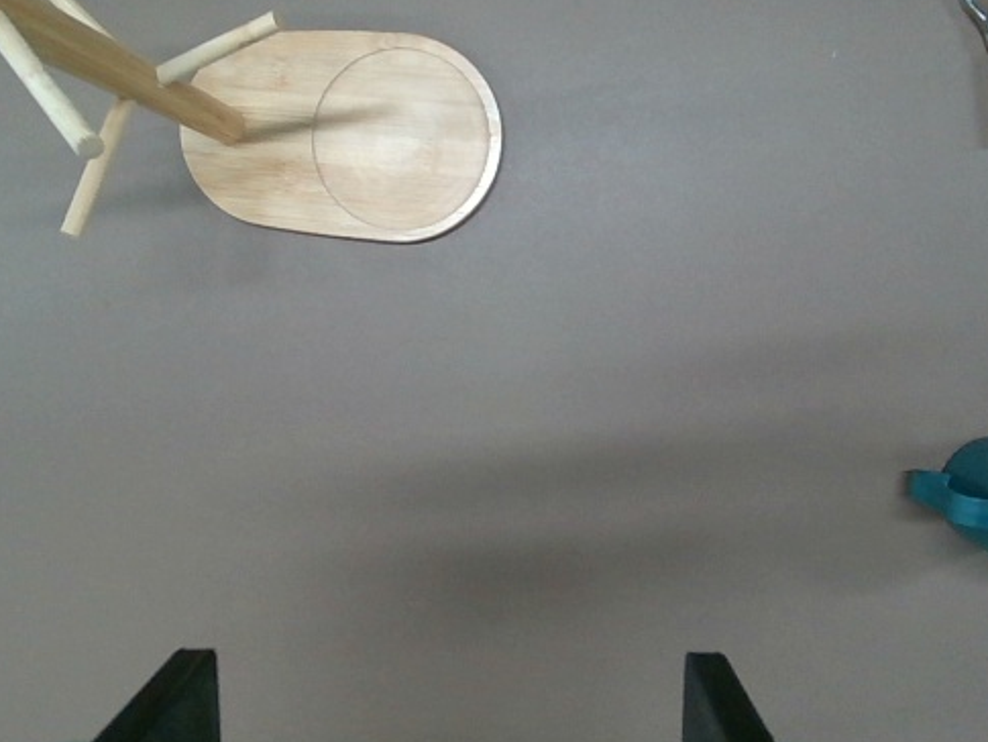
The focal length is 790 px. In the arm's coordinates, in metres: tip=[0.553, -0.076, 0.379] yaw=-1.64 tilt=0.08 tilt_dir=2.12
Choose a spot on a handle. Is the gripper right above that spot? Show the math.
Handle: at (929, 486)
Where the gripper would land: (523, 384)
Gap right in the image ~ 0.261 m
Gap up in the image ~ -0.062 m
Image right, in the arm's axes = (cos(yaw), sin(yaw)) = (cos(-1.64), sin(-1.64)) = (-0.069, -0.998)
Image up, in the arm's axes = (-sin(yaw), cos(yaw)) = (0.998, -0.069)
Move = gap right * image right + gap up * image up = 0.261 * (-0.069, -0.998) + (-0.062) * (0.998, -0.069) = (-0.080, -0.256) m
Target = tip + move = (0.553, -0.076) + (-0.080, -0.256) = (0.473, -0.332) m
Length of the move = sqrt((-0.080)**2 + (-0.256)**2) = 0.268 m
Lined up (within 0.02 m)? 0.268 >= 0.02, so no
